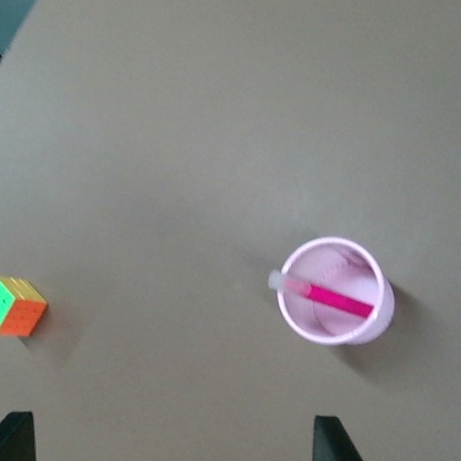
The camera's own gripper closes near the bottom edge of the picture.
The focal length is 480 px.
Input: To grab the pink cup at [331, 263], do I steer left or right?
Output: right
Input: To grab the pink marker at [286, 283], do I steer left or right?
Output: right
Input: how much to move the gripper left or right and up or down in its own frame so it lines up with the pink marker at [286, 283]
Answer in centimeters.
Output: right by 8.2, up by 2.3
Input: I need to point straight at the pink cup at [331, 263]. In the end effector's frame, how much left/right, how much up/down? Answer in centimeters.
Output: right by 13.8, up by 3.4
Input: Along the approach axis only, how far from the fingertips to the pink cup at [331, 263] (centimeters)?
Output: 31.6
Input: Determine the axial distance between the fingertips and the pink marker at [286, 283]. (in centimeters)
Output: 25.3
